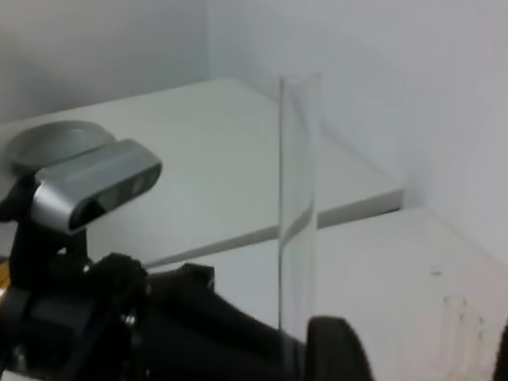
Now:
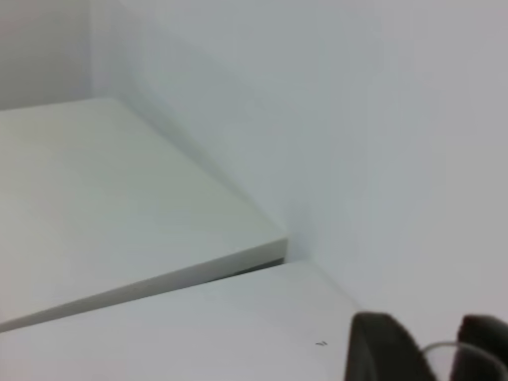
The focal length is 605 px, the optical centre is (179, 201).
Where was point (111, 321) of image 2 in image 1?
[247, 256]
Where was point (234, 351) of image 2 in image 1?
[354, 278]
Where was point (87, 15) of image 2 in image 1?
[207, 5]
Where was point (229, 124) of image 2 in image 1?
[342, 89]
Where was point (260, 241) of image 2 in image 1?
[376, 190]
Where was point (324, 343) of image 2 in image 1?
[439, 273]
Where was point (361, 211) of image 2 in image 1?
[470, 155]
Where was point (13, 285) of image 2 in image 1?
[165, 230]
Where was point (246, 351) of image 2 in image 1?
[365, 278]
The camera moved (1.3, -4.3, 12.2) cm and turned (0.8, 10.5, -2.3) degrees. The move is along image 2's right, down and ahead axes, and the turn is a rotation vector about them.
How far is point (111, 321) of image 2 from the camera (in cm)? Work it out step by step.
Match in image 1: (247, 256)
Lens distortion: small
Without the rotation = (247, 256) rotated by (-0.8, -10.5, 2.3) degrees = (133, 265)
Disparity in y = 265 - 321 = -56 px
Pixels from centre = 265 - 201 = 64 px
Depth = (focal length * move down - pixels from centre * move ahead) / disparity = (605 * (-4.3) - 64 * 12.2) / (-56) = (-2601.5 - 780.8) / (-56) = -3382.3 / (-56) = 60.4 cm
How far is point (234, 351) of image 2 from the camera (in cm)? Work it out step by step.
Match in image 1: (354, 278)
Lens distortion: small
Without the rotation = (354, 278) rotated by (-0.8, -10.5, 2.3) degrees = (236, 288)
Disparity in y = 288 - 351 = -63 px
Pixels from centre = 288 - 201 = 87 px
Depth = (focal length * move down - pixels from centre * move ahead) / disparity = (605 * (-4.3) - 87 * 12.2) / (-63) = (-2601.5 - 1061.4) / (-63) = -3662.9 / (-63) = 58.1 cm
